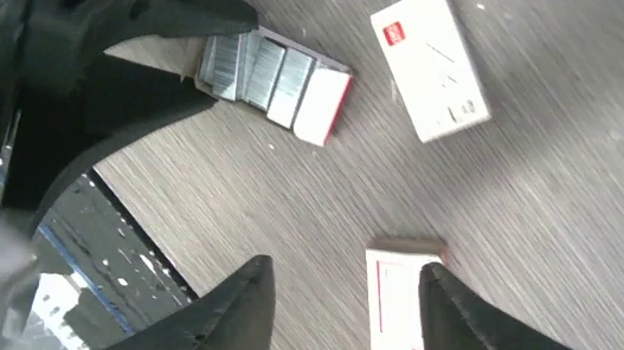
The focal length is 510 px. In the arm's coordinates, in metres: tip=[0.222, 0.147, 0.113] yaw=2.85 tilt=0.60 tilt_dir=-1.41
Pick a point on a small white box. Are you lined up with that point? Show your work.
Small white box: at (415, 25)
Where the gripper would land if it went straight down: (411, 175)
Offset right in the picture: about 0.003 m
Offset up in the picture: about 0.068 m
Picture right, in the arm's axes = (cos(yaw), sin(yaw)) = (cos(2.85), sin(2.85)) = (-0.958, 0.287)
Picture up, in the arm's axes = (-sin(yaw), cos(yaw)) = (-0.287, -0.958)
Move = offset right * picture right + offset up * picture up = 0.003 * (-0.958, 0.287) + 0.068 * (-0.287, -0.958) = (-0.022, -0.064) m
Target = tip + move = (0.222, 0.147) + (-0.022, -0.064) = (0.200, 0.083) m
Length of the move = sqrt((-0.022)^2 + (-0.064)^2) = 0.068 m
Lined up (within 0.02 m)? 0.068 >= 0.02, so no
